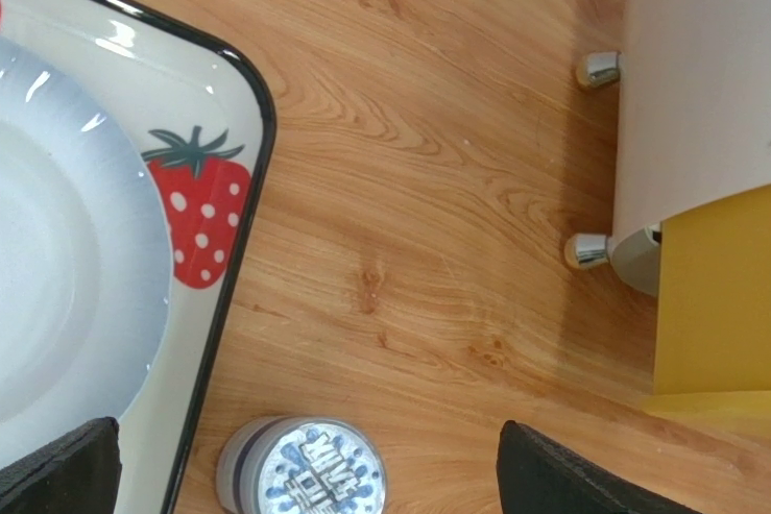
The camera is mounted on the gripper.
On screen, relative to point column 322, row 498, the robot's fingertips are higher.
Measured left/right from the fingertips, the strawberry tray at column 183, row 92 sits 6.9 cm to the left.
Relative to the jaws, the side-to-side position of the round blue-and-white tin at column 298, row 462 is 0.5 cm to the left.
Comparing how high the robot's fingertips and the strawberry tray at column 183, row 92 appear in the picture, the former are lower.
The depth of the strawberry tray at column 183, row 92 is 35.6 cm.
